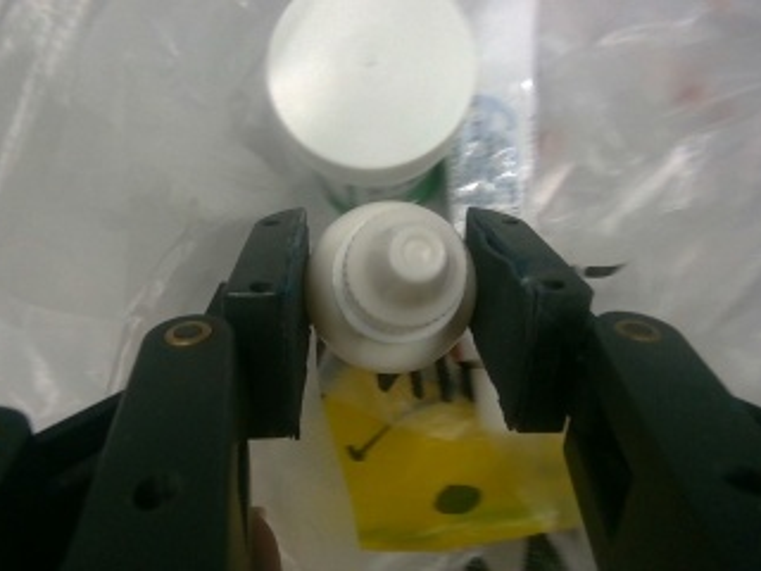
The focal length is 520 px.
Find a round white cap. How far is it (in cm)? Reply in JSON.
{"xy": [372, 58], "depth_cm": 9.8}
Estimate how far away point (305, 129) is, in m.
0.098
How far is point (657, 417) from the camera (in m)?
0.053
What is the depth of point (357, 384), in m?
0.139
